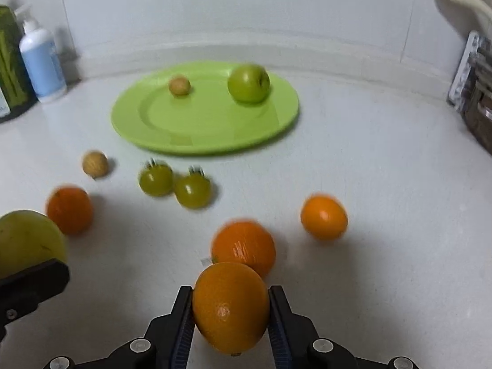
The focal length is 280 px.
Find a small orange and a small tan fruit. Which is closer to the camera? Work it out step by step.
Small orange: pixel (230, 298), depth ≈ 9.7 cm
Small tan fruit: pixel (96, 165), depth ≈ 23.1 cm
Comparison: 9.7 < 23.1
Closer: small orange
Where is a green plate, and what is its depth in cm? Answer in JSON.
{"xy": [200, 123], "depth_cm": 28.8}
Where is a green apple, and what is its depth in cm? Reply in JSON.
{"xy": [250, 84], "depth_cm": 28.2}
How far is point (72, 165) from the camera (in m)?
0.259
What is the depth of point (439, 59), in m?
0.335
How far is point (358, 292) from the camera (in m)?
0.173
